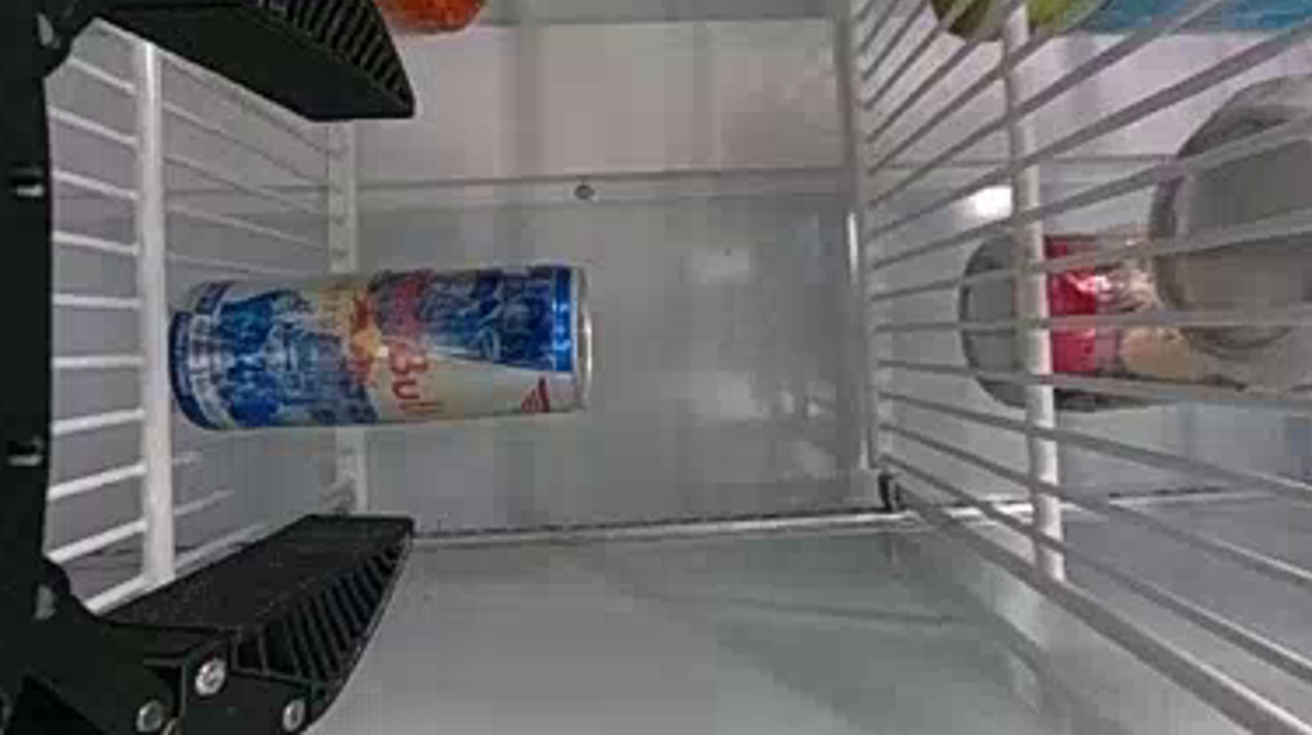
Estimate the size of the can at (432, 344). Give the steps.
True span ~ 13.1 cm
Opposite edges: (173, 361), (589, 335)
Span in the image = sqrt((589 - 173)**2 + (361 - 335)**2) = 417 px
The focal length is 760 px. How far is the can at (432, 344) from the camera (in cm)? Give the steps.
Depth = focal length * true span / span in the image = 760 * 13.1 / 417 = 23.9 cm
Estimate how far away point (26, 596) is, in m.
0.082
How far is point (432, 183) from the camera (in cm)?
40.9
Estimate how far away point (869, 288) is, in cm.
40.1
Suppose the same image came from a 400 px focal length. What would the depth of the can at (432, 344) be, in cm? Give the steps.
Depth = focal length * true span / span in the image = 400 * 13.1 / 417 = 12.6 cm
